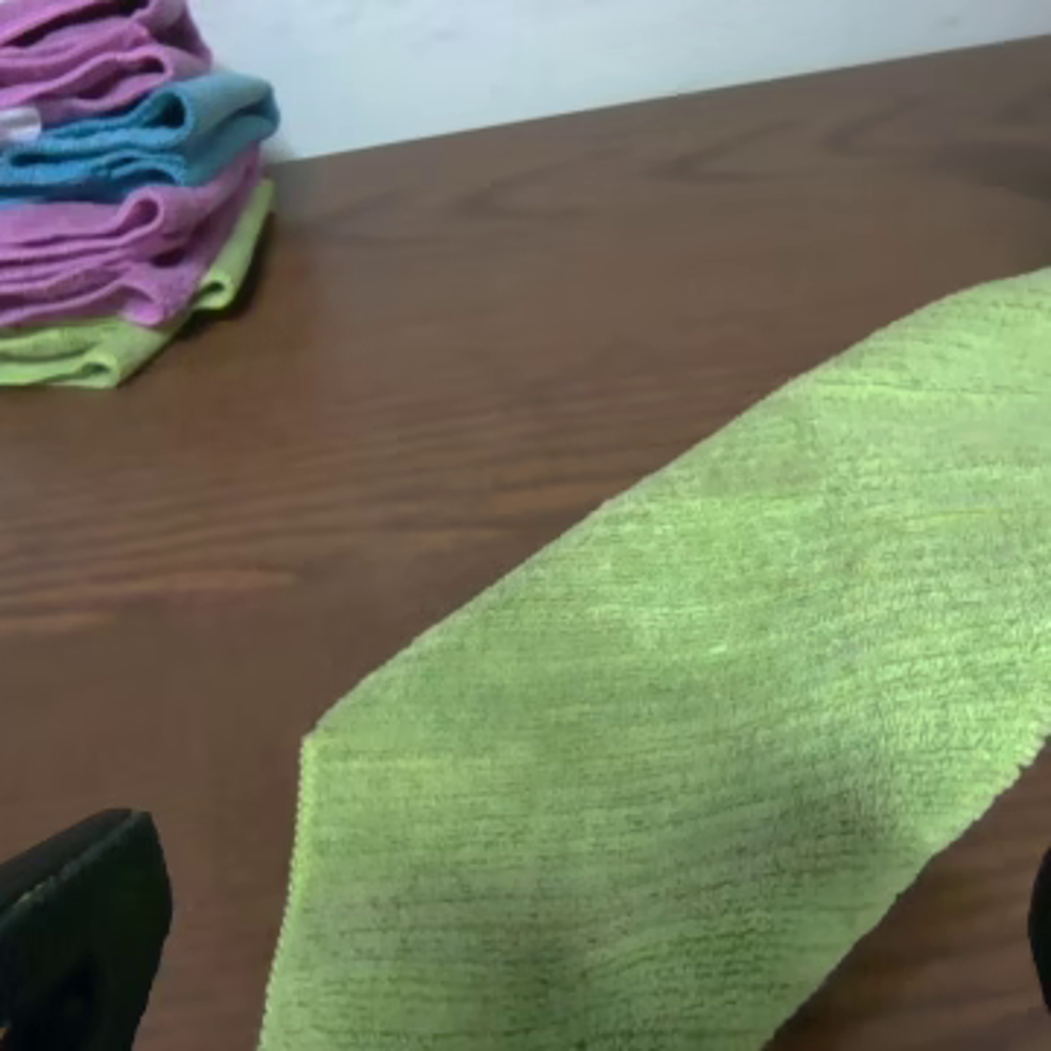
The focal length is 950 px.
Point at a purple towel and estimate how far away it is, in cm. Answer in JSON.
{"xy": [62, 56], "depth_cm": 39.0}
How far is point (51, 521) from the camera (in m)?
0.349
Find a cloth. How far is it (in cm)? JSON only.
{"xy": [646, 778], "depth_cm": 25.2}
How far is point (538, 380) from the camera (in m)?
0.388
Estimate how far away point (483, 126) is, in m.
0.579
